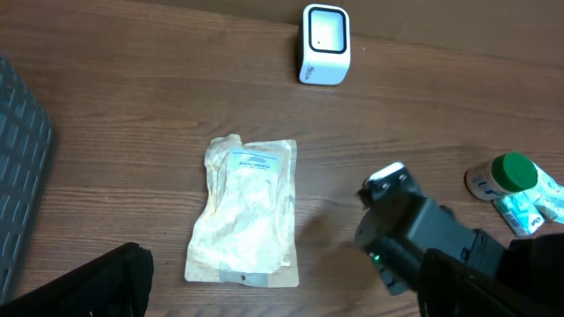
Input: Rotate the picture so its left edge becomes the top. Is the pale pouch at (241,246) now below or above the green lid at (514,171)?
Output: above
Input: A curtain drawn sideways across the camera's view hides the green lid at (514,171) sooner than the pale pouch at (241,246). Was it drawn from the right or left?
Output: right
Input: Sorting by position in the frame with the highest in the image listed first, which of the green lid at (514,171) or the pale pouch at (241,246) comes first?
Output: the green lid
